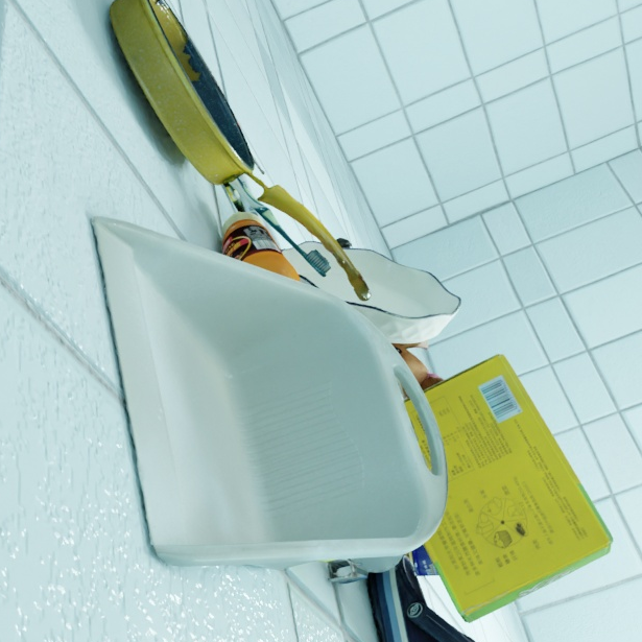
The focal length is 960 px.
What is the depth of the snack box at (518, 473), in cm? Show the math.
Edge pixels: (435, 384), (540, 587)
True span ≈ 22.2 cm
Apparent span = √((540 - 435)² + (587 - 384)²) = 229 px
Distance = focal length × true span / apparent span = 960 × 22.2 / 229 = 93.1 cm
